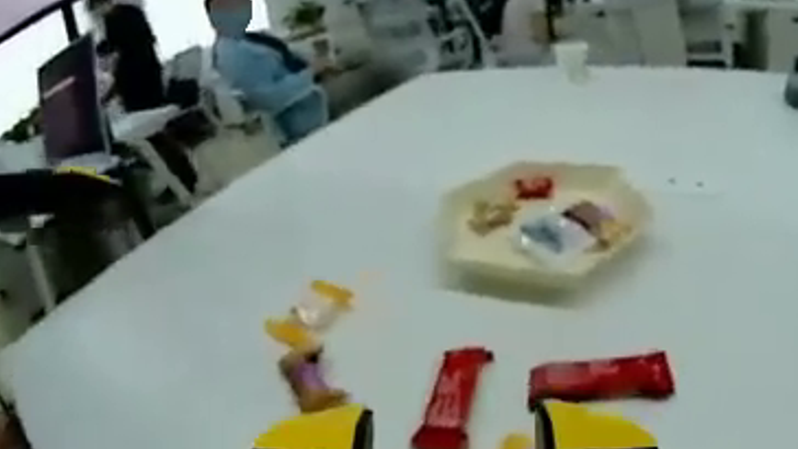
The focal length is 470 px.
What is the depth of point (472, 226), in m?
0.473
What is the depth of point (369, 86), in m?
2.116
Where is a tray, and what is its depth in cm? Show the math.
Position in the image: (614, 191)
Edge pixels: (439, 226), (647, 226)
Size in pixels = 647 - 439 = 208 px
Real size ≈ 19.9 cm
Depth = focal length · real size / size in pixels = 470 · 19.9 / 208 = 45.0 cm
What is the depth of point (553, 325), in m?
0.339
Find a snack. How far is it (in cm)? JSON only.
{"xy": [614, 377], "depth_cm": 26.7}
